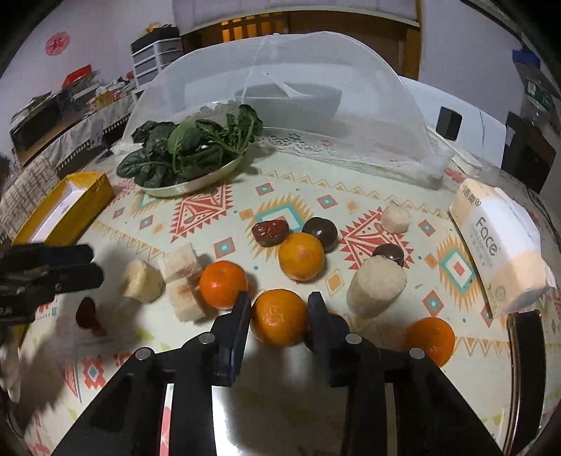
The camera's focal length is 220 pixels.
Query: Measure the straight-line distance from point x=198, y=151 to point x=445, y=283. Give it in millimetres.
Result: Roughly 279 millimetres
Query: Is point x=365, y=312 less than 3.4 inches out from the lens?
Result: Nope
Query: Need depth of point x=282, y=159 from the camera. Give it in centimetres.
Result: Roughly 28.3 centimetres
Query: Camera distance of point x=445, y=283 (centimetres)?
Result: Roughly 14.5 centimetres
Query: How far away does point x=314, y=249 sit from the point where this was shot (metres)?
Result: Roughly 0.142 metres
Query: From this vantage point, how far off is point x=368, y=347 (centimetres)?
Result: Roughly 7.1 centimetres
